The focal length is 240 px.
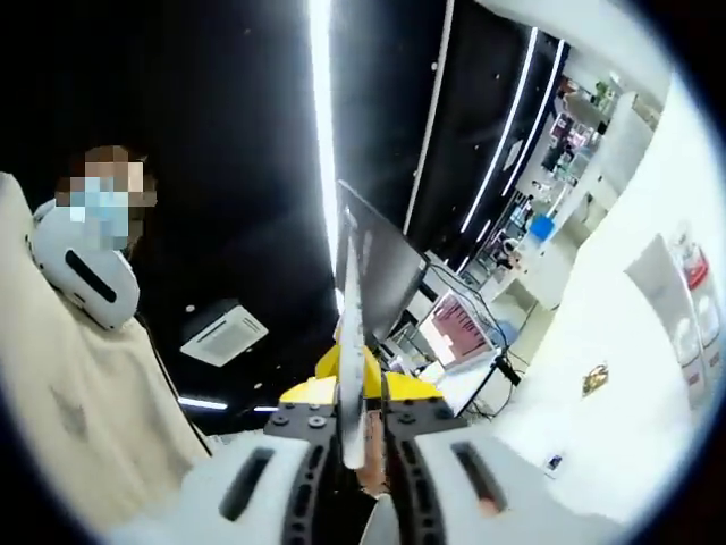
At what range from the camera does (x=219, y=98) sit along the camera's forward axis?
1.094m

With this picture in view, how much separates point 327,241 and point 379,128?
1.460m

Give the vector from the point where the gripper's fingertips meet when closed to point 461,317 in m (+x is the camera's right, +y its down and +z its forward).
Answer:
(0.282, 0.080, 0.519)

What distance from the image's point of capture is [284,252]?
253.0 centimetres

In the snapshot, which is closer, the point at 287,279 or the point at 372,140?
the point at 372,140

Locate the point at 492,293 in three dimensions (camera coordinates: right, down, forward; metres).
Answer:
(2.128, 0.359, 3.420)

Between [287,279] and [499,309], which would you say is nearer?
[287,279]

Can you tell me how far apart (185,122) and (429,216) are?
4001 millimetres

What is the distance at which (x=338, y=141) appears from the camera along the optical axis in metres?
2.116

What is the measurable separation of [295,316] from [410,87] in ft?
11.134

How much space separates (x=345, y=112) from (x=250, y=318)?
243.7 cm

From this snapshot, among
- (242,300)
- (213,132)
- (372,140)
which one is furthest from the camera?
(242,300)

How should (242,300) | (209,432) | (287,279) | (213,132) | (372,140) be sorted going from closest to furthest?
1. (213,132)
2. (372,140)
3. (242,300)
4. (287,279)
5. (209,432)

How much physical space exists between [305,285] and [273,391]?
315.5cm

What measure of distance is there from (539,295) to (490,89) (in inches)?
124.93

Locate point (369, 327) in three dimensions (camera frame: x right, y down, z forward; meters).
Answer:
(0.036, 0.250, 1.040)

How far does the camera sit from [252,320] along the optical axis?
101.92 inches

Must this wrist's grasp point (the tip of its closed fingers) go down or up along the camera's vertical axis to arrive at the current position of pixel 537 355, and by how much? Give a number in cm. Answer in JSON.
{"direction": "down", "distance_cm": 20.9}

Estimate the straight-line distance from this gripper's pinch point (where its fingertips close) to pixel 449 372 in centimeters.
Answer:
82.9

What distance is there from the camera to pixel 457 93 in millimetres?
2323

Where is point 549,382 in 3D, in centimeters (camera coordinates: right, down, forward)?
(44.2, 26.0, 38.1)

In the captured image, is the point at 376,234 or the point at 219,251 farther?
the point at 219,251

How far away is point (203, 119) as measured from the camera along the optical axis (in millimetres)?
1136

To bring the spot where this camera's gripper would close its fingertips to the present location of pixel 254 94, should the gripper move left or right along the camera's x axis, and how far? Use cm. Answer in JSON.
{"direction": "left", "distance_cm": 77.6}

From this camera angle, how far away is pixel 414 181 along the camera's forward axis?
3177 mm

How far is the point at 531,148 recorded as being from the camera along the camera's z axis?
3.893m

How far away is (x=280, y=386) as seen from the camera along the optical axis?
473.0 centimetres
